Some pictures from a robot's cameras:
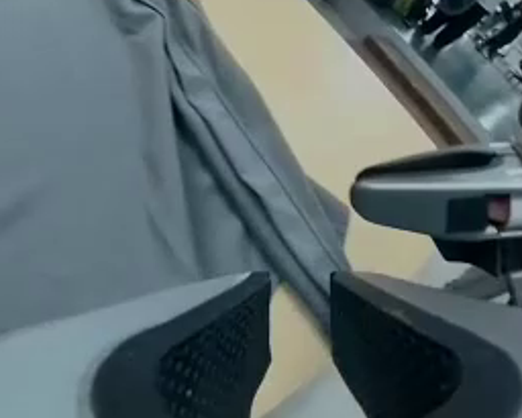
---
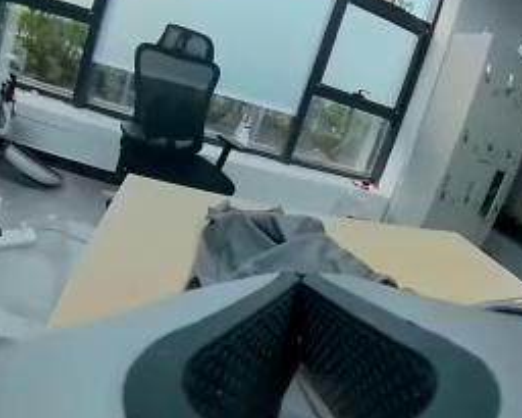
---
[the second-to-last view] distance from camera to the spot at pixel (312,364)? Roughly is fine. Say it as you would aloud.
two hundred thirty-one millimetres
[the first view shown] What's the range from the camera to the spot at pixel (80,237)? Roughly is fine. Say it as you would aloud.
two hundred one millimetres
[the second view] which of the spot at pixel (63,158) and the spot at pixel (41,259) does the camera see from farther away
the spot at pixel (63,158)
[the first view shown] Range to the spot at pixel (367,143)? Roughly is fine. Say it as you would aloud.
three hundred ninety-two millimetres
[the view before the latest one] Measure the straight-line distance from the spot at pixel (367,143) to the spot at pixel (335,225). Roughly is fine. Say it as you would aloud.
one hundred seventy-three millimetres
